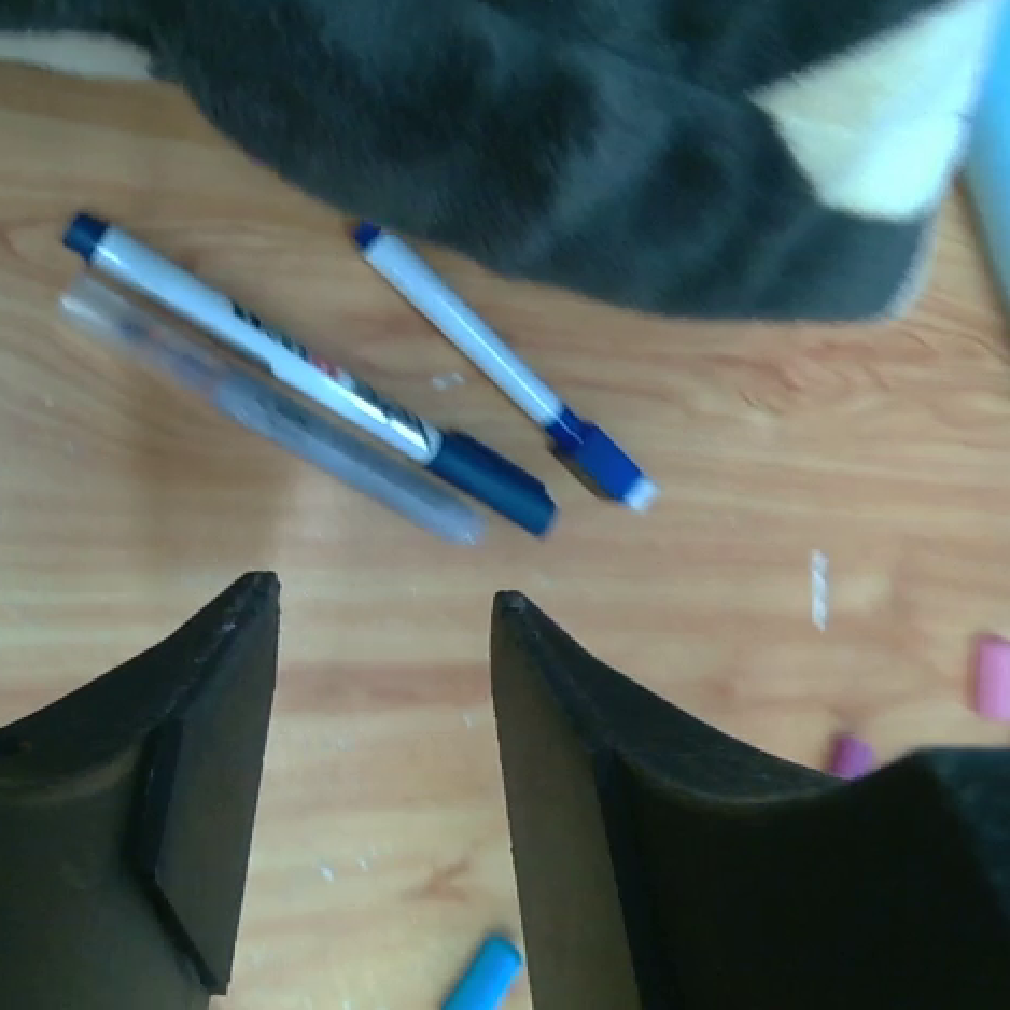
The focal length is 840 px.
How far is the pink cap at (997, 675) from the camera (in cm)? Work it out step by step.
Actual size ≈ 3.3 cm
Endpoints: (997, 636), (997, 720)
Apparent size = 720 − 636 = 84 px
Depth = focal length × actual size / apparent size = 840 × 3.3 / 84 = 33.0 cm
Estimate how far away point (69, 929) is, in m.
0.060
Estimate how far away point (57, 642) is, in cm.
20.3
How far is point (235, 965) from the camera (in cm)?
23.4
